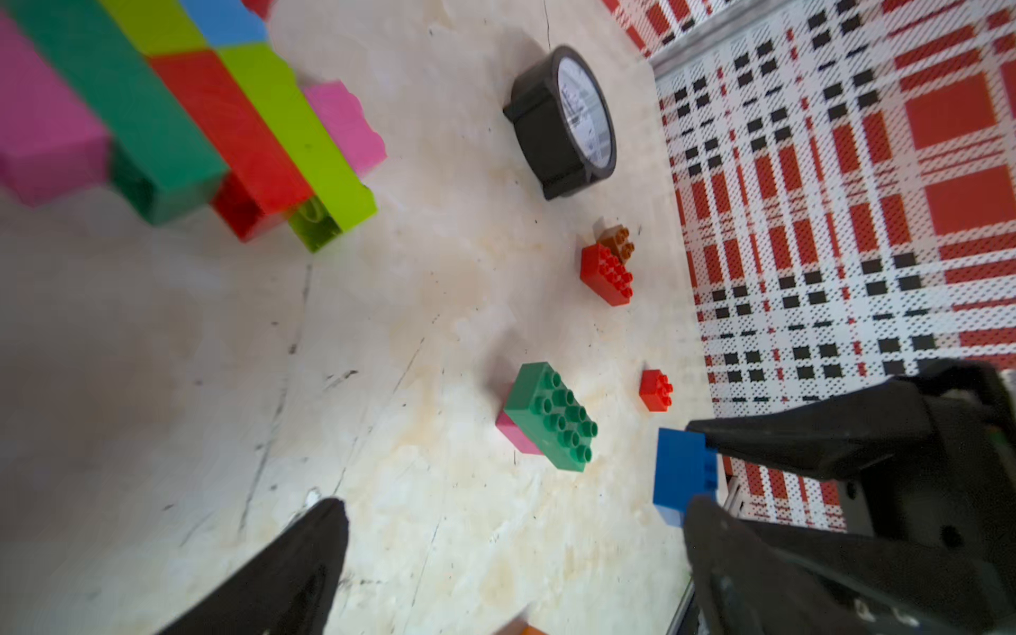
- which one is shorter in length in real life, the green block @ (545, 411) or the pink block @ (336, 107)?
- The pink block
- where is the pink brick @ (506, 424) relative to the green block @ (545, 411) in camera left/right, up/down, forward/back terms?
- Left: 0.022 metres, down: 0.013 metres, forward: 0.020 metres
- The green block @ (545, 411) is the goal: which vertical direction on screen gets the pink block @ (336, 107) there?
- Down
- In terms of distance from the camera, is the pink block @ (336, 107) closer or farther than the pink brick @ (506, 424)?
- Closer
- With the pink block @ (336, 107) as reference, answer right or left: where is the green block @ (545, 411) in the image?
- Right
